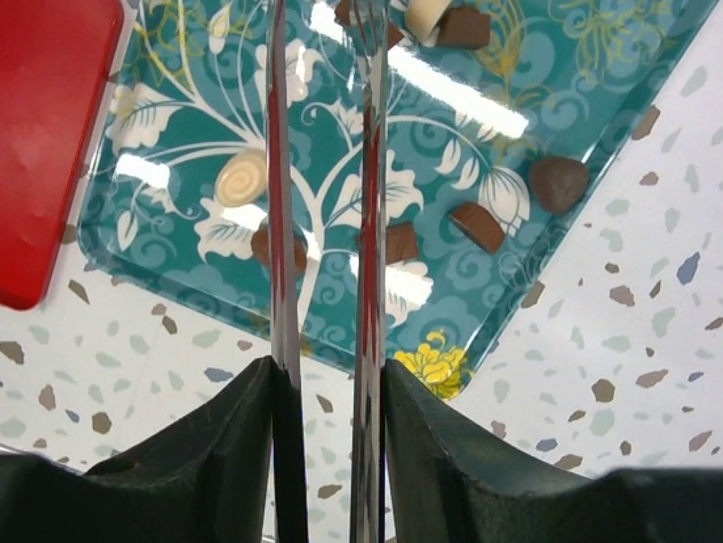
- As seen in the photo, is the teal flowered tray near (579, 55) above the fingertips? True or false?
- True.
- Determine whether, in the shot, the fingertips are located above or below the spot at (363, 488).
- In the shot, the fingertips are above the spot at (363, 488).
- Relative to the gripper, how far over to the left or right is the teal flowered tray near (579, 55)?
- Close to 13.7 cm to the right.
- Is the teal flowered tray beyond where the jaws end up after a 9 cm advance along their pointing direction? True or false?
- true
